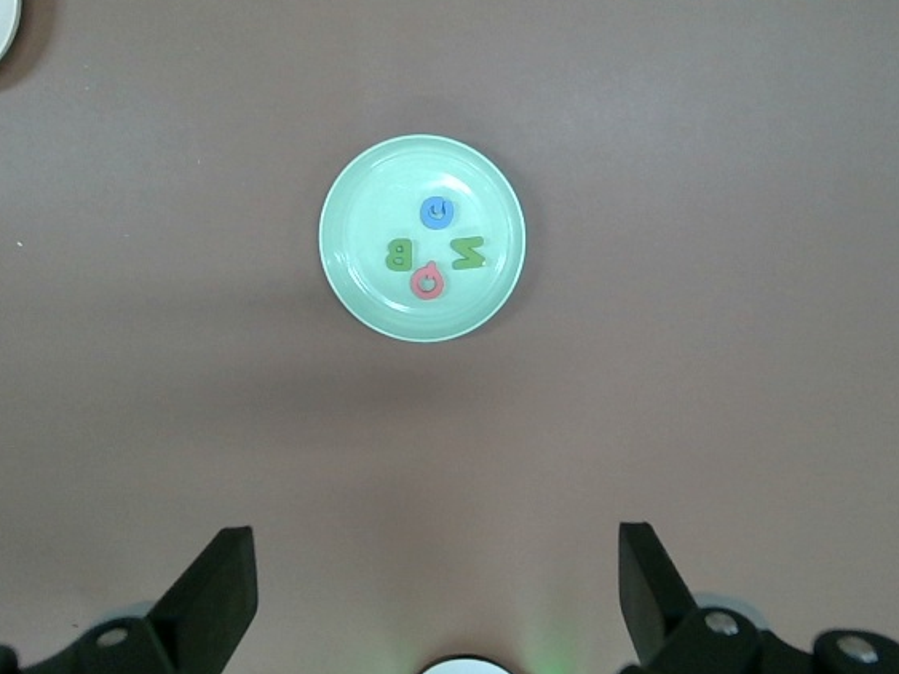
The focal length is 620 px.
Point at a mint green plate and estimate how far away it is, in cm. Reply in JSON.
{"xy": [422, 219], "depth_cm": 61.0}
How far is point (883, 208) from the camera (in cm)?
59.8
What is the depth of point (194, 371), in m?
0.652
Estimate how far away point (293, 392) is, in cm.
65.3
